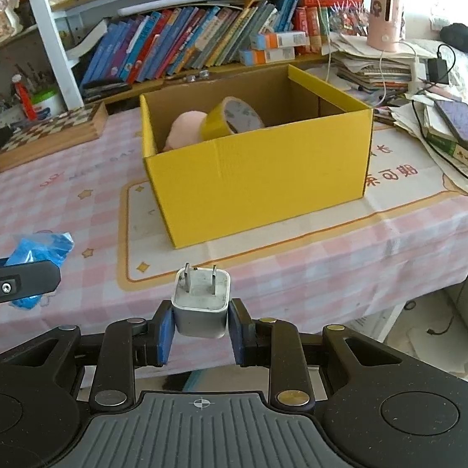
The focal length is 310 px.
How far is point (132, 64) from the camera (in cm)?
74.1
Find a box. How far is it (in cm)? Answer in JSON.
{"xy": [256, 181], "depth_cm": 30.3}
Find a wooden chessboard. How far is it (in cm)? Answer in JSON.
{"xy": [52, 135], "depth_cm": 61.1}
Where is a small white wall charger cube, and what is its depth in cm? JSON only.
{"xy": [201, 304], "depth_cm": 12.2}
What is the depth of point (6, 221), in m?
0.468
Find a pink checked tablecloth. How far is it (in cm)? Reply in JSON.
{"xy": [307, 269], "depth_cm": 30.3}
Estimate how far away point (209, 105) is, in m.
0.449
